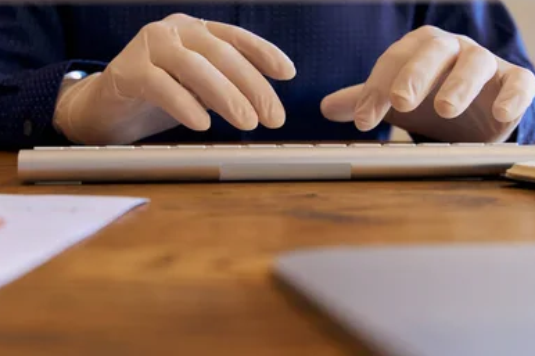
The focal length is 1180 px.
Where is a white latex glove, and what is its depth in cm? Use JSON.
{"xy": [176, 83], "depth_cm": 62.4}
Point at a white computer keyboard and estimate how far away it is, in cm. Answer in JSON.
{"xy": [264, 164], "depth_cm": 55.7}
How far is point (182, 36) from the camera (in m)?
0.649
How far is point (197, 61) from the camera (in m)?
0.618
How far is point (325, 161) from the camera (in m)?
0.561
